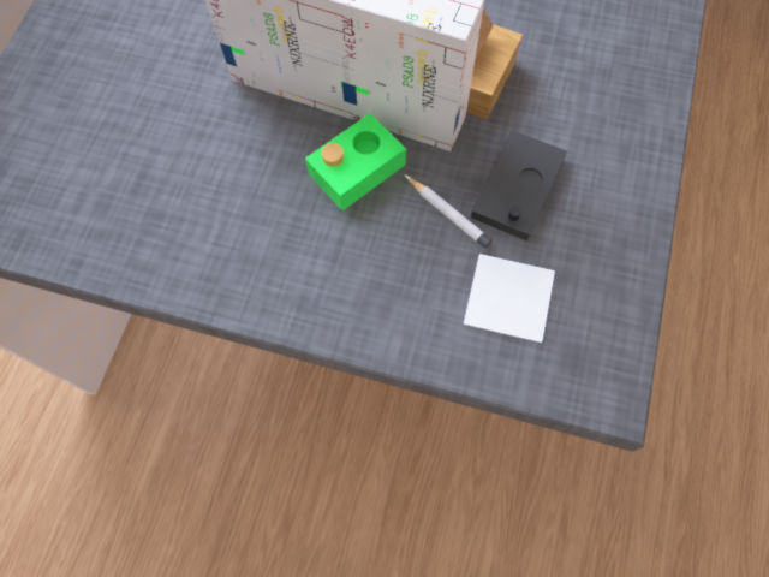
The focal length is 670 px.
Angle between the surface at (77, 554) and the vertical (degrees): 90 degrees
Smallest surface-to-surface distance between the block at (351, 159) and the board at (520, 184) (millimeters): 76 mm
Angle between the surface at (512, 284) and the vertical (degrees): 90 degrees
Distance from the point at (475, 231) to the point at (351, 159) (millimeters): 126 mm
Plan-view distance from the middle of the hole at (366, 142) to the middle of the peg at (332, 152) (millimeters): 33 mm
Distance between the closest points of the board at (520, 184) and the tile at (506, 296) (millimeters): 23 mm
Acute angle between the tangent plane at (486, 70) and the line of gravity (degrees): 90 degrees
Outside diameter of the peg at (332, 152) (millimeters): 19 mm
